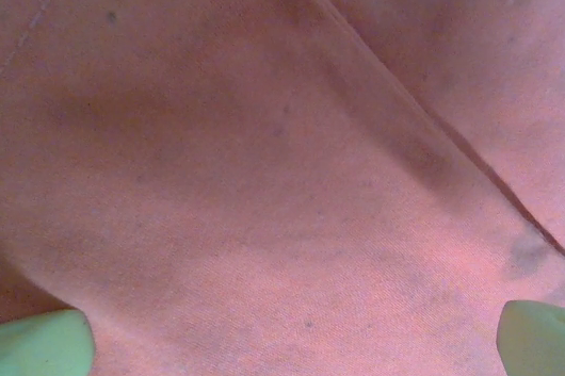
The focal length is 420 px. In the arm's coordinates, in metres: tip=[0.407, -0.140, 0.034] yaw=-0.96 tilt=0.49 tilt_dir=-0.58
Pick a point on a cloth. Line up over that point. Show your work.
Cloth: pixel (285, 144)
Spot straight below the gripper: (258, 283)
Offset right in the picture ~ 0.008 m
Offset up in the picture ~ 0.037 m
Picture right, in the arm's axes = (cos(yaw), sin(yaw)) = (cos(-0.96), sin(-0.96)) = (0.574, -0.819)
Picture up, in the arm's axes = (-sin(yaw), cos(yaw)) = (0.819, 0.574)
Move = offset right * picture right + offset up * picture up = 0.008 * (0.574, -0.819) + 0.037 * (0.819, 0.574) = (0.035, 0.015) m
Target = tip + move = (0.407, -0.140) + (0.035, 0.015) = (0.442, -0.125) m
Distance to move = sqrt(0.035**2 + 0.015**2) = 0.038 m
Lined up already (within 0.02 m)? 0.038 >= 0.02, so no
